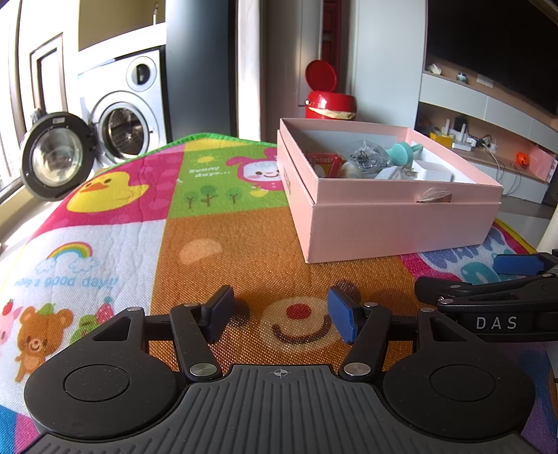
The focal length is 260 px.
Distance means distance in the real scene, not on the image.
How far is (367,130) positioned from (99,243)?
13.72 inches

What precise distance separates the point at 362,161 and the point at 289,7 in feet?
4.072

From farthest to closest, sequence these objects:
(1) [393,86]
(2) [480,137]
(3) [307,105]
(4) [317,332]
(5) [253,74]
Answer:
1. (2) [480,137]
2. (1) [393,86]
3. (3) [307,105]
4. (5) [253,74]
5. (4) [317,332]

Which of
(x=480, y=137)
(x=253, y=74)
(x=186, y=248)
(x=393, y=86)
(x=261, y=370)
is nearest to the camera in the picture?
(x=261, y=370)

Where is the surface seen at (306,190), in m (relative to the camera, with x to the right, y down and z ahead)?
(0.019, -0.028, 0.181)

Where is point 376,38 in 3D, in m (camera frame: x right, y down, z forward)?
(0.568, -1.121, 1.149)

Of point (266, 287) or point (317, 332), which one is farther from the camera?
point (266, 287)

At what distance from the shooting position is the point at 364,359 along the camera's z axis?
6.5 centimetres

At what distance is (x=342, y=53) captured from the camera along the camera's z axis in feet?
4.523

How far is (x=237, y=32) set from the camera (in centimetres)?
87.5

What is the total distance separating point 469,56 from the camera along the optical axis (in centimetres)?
111.6

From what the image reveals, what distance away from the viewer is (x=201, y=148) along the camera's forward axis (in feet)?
1.308

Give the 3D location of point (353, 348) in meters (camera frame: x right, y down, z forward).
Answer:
(0.022, 0.036, 0.070)

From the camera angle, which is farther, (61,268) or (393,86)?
(393,86)

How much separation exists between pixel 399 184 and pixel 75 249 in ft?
0.907

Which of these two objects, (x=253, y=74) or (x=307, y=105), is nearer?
(x=253, y=74)

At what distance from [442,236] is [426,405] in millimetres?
191

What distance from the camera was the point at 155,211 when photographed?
25.0 cm

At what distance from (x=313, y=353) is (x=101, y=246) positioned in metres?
0.199

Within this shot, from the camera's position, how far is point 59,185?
3.415ft

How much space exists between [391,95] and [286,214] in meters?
1.519

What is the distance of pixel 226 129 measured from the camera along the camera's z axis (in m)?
1.143

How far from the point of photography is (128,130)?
1.222 m
